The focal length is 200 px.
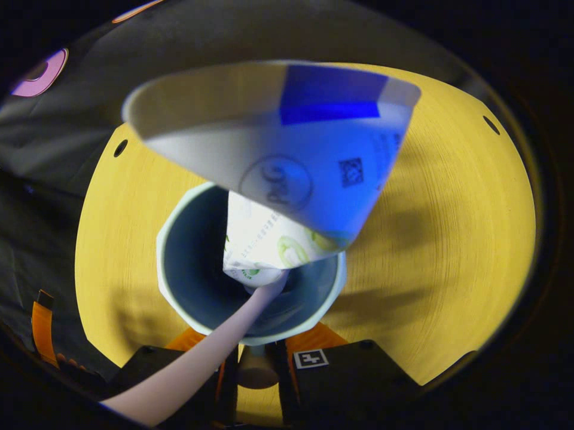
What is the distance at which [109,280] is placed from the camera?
0.185 metres

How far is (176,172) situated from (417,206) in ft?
0.865

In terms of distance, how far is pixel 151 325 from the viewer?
0.155m

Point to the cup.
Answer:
(195, 262)

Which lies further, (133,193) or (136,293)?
(133,193)

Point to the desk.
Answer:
(443, 239)

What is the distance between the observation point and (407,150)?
15.9 centimetres

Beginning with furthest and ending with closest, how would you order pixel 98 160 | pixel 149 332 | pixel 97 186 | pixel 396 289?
pixel 98 160 > pixel 97 186 > pixel 149 332 > pixel 396 289

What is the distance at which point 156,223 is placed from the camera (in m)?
0.187

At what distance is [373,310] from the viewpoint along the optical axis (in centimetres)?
13.2

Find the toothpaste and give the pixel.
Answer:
(289, 161)

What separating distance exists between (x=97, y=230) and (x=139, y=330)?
223 millimetres

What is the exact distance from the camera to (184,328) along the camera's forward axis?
0.487ft

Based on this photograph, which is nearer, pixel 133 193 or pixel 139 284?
pixel 139 284

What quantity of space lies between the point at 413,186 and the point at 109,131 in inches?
24.04

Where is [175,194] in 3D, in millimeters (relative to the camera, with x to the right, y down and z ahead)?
(-126, -28, 192)

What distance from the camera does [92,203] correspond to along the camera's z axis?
24.3cm

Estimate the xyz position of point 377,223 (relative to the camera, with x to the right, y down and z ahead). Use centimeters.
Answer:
(7.6, 0.7, 14.8)

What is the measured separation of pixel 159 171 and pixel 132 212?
7.8 centimetres

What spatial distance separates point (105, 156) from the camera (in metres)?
0.274

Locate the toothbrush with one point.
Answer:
[204,364]
